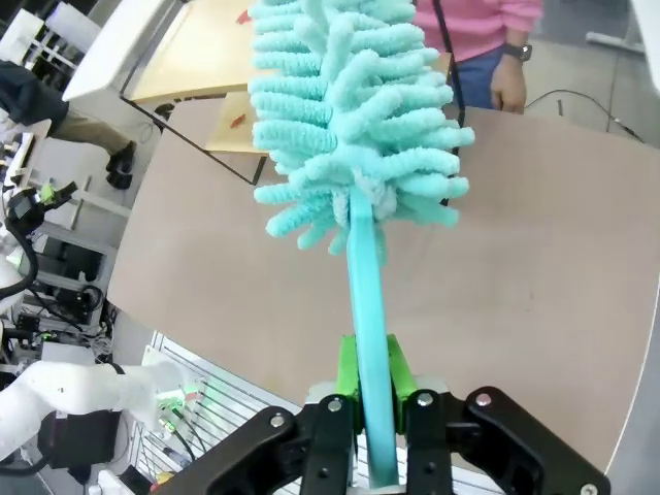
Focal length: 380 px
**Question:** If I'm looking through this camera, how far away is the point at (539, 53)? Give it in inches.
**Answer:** 55.8 in

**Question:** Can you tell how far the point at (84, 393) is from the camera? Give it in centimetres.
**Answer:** 58.5 cm

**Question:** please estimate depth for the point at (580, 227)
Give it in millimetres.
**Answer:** 481 mm

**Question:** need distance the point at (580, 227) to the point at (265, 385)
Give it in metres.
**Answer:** 0.593 m

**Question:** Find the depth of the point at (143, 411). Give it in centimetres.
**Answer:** 79.6 cm

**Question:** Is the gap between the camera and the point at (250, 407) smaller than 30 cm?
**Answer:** No

